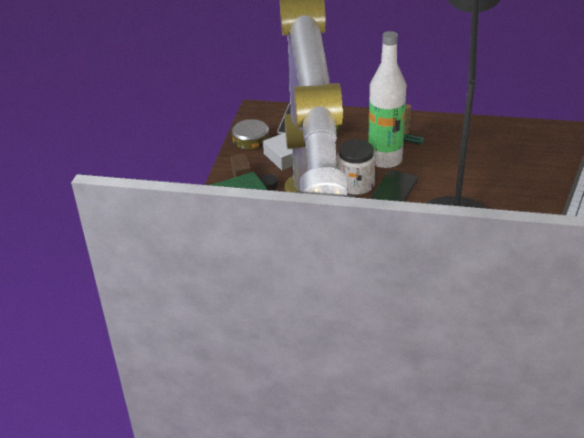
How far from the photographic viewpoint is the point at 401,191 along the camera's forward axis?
176.1cm

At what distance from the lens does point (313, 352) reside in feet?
4.294

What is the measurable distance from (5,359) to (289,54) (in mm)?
1688

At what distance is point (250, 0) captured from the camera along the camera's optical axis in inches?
190.45

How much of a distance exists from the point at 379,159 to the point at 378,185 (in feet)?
0.263

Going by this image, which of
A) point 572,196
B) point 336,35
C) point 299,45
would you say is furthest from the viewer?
point 336,35

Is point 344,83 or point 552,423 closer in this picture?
point 552,423

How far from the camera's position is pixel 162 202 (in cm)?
117.2

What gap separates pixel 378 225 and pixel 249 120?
0.884 meters

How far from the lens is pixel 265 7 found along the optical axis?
4.752 m

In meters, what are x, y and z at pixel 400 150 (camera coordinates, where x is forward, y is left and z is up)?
(1.832, -0.237, 0.151)

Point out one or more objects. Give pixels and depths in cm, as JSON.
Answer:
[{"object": "block", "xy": [240, 164], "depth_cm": 180.3}, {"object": "jar", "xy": [357, 165], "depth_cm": 172.0}]

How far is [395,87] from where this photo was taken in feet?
5.665

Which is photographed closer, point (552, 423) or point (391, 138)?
point (552, 423)

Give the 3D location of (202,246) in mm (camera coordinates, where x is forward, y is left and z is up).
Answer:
(1212, 130, -40)

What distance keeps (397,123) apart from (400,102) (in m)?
0.050

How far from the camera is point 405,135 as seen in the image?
1911 millimetres

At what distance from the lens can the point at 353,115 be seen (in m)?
2.020
